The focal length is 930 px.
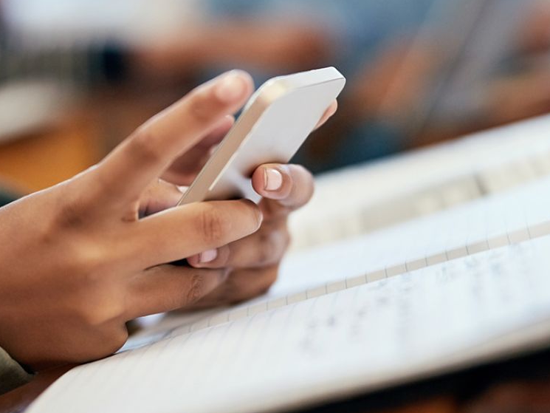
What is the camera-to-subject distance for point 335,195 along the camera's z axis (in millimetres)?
643

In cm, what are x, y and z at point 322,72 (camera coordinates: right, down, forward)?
(2, -5, 36)

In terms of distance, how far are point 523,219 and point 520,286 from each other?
4.6 inches

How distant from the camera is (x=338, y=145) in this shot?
1.45m

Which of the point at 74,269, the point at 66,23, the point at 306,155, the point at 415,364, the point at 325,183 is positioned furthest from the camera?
the point at 66,23

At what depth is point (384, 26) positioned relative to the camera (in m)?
2.00

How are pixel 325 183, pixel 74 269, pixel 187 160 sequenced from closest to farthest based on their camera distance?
1. pixel 74 269
2. pixel 187 160
3. pixel 325 183

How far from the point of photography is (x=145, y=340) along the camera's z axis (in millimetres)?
419

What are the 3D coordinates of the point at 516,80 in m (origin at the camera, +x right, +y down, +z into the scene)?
(0.35, -0.18, 1.34)

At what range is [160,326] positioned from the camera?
1.47 feet

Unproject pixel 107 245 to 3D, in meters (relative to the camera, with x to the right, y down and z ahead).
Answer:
(-0.06, 0.02, 0.36)

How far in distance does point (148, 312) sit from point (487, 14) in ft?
3.20

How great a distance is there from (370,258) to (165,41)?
1283 millimetres

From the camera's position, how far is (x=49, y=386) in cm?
38

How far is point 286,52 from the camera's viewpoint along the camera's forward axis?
1.58 m

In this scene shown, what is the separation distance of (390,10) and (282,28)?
44cm

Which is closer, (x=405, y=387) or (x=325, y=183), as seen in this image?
(x=405, y=387)

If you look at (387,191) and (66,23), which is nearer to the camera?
(387,191)

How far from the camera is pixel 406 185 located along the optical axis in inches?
23.2

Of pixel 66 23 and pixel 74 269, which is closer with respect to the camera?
pixel 74 269

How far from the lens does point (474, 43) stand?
126 cm

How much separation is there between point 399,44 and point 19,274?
54.6 inches

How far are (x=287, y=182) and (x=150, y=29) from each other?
9.42 ft
